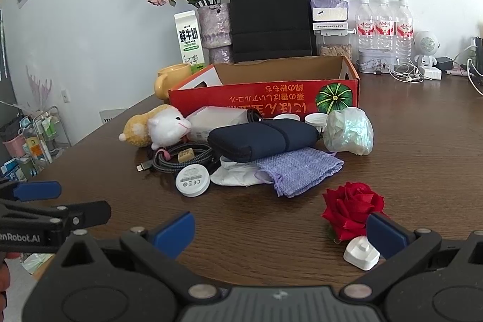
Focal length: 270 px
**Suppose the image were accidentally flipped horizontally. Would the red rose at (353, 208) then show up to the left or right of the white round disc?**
left

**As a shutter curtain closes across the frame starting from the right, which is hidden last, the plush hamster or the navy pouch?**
the plush hamster

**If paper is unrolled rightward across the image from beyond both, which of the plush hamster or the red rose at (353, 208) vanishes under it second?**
the red rose

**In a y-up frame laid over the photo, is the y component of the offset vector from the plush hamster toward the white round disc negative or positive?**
negative

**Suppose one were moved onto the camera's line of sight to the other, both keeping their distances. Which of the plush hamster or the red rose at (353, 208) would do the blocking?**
the red rose

